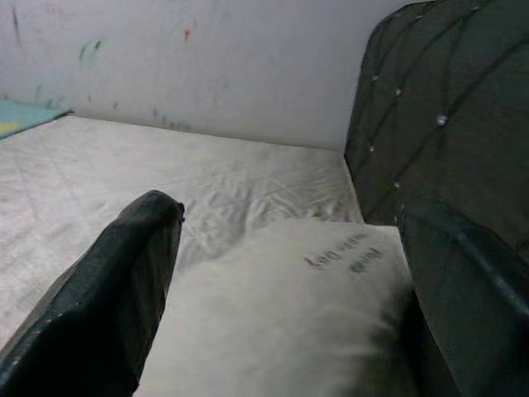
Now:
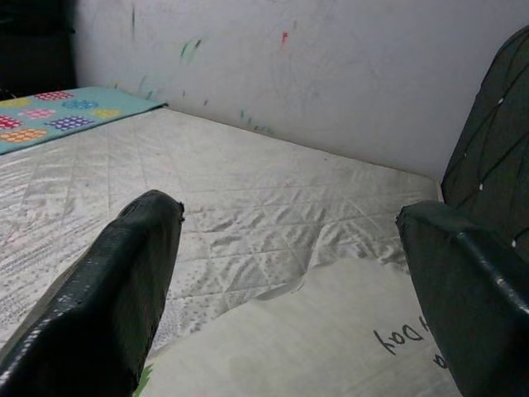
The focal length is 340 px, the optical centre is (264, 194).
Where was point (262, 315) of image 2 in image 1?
[217, 267]
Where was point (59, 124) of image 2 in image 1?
out of view
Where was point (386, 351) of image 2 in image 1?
[316, 269]
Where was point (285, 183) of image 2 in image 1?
[210, 171]
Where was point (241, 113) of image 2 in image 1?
[154, 112]
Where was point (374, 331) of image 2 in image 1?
[306, 259]
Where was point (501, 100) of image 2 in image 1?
[375, 78]
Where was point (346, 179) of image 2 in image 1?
[264, 161]
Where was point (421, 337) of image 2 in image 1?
[340, 257]
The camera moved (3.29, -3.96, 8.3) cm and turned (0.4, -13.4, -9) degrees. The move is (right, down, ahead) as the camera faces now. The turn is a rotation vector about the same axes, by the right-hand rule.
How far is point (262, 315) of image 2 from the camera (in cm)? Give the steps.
In image 1: (217, 267)
Lens distortion: small
Without the rotation = (217, 267) rotated by (-0.4, 13.4, 9) degrees = (286, 267)
Parallax in y = 267 - 315 = -48 px
Pixels from centre = 267 - 194 = 73 px
Depth = (focal length * move down - pixels from centre * move ahead) / parallax = (340 * (-3.96) - 73 * 8.3) / (-48) = (-1346.4 - 605.9) / (-48) = -1952.3 / (-48) = 40.7 cm
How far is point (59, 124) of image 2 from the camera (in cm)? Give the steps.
In image 1: out of view, so can't triangulate
Depth ≈ 121.3 cm
